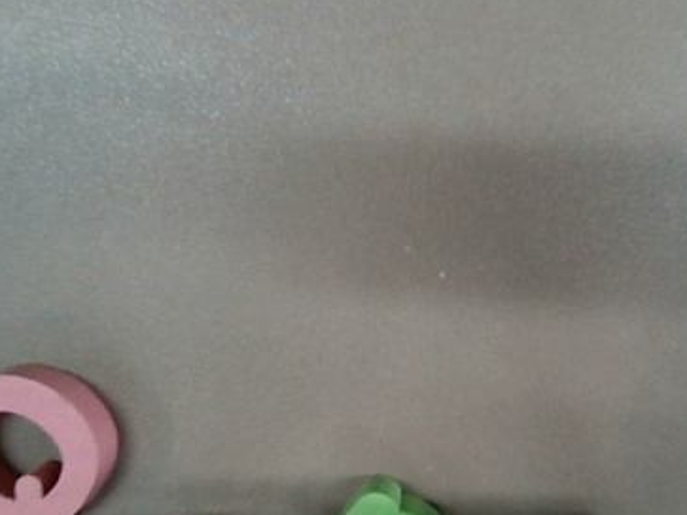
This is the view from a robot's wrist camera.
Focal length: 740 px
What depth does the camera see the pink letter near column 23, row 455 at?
around 15.6 centimeters
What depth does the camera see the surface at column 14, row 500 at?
around 15.0 centimeters
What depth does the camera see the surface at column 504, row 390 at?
around 14.2 centimeters
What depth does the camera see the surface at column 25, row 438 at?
around 15.5 centimeters
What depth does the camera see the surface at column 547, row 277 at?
around 13.8 centimeters
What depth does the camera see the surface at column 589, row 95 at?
around 13.2 centimeters
